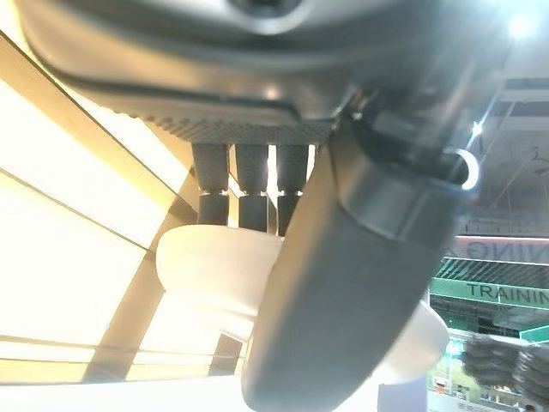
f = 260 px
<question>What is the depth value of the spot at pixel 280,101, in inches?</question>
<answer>around 2.1 inches</answer>
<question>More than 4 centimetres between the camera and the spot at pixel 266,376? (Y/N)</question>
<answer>Y</answer>
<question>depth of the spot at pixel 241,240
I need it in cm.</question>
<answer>around 9.6 centimetres</answer>
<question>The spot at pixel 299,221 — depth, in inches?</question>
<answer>around 2.7 inches</answer>
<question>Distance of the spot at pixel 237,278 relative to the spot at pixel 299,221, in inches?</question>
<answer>around 1.6 inches</answer>
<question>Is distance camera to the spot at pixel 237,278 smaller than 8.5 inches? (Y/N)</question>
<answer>Y</answer>
